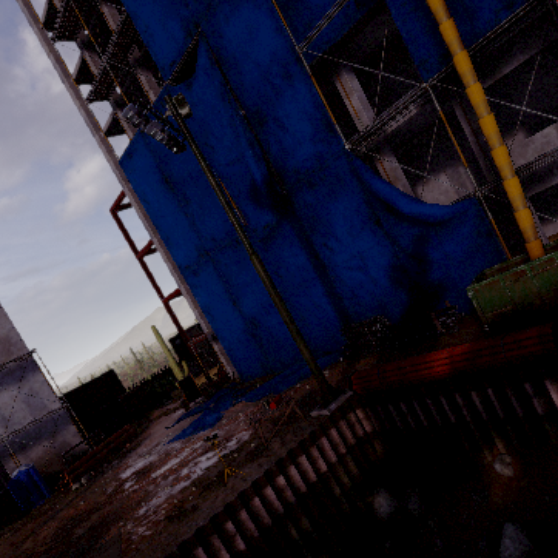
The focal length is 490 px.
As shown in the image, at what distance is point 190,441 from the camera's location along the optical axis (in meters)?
23.1

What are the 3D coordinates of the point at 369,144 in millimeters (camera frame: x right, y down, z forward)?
(3841, -5519, 21347)

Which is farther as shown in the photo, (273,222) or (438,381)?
(273,222)

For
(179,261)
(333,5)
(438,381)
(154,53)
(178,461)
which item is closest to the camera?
(438,381)

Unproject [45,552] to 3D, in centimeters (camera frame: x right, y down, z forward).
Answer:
(-873, 1029, 1781)

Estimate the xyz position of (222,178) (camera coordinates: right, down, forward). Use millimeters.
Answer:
(-2720, -4863, 25551)

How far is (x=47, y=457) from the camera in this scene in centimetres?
3147

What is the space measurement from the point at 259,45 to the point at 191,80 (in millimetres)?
4989

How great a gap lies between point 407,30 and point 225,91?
926cm

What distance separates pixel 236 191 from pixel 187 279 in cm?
913

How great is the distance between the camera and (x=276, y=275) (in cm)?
2585

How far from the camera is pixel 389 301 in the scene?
21.2 meters

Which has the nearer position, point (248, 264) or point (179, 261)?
point (248, 264)

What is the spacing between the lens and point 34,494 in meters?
28.7

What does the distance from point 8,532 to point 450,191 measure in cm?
2711

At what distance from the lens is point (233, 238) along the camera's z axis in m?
27.2

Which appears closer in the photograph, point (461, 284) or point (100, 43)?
point (461, 284)

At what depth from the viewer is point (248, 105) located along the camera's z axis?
22949 mm

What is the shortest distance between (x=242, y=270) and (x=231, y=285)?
171 centimetres

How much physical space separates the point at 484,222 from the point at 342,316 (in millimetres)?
8496

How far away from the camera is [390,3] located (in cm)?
1697

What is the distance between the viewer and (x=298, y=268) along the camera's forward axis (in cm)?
2452

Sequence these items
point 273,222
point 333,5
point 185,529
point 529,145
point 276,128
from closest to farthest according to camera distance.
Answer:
point 185,529, point 529,145, point 333,5, point 276,128, point 273,222
